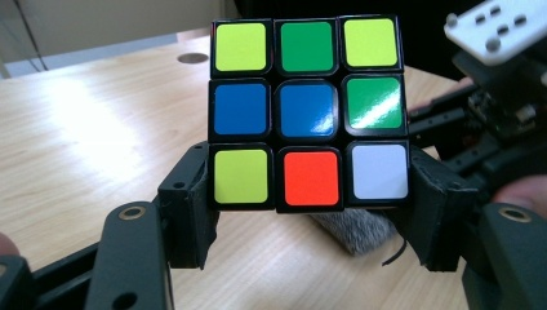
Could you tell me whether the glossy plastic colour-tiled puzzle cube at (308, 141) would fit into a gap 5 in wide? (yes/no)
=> Yes
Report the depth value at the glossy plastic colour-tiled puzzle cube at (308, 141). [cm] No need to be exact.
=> 9
